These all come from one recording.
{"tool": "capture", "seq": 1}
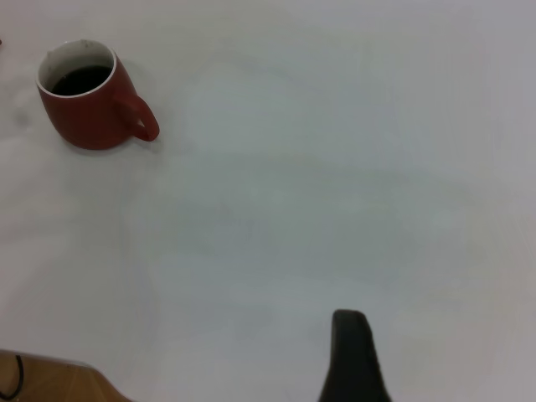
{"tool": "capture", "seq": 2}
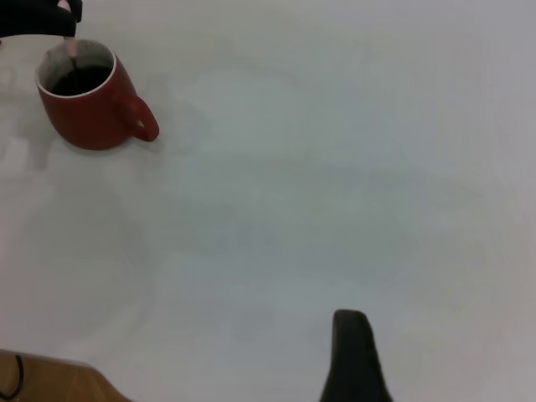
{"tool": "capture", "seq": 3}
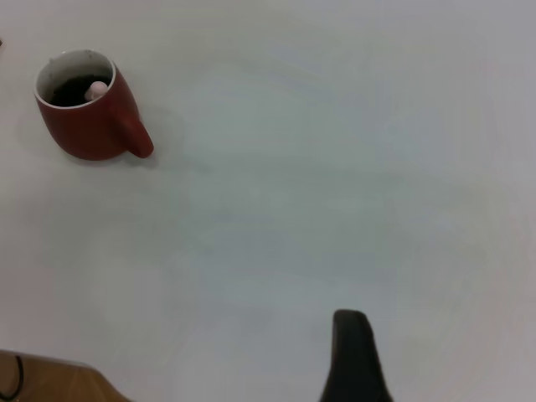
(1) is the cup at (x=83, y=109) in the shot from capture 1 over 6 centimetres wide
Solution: yep
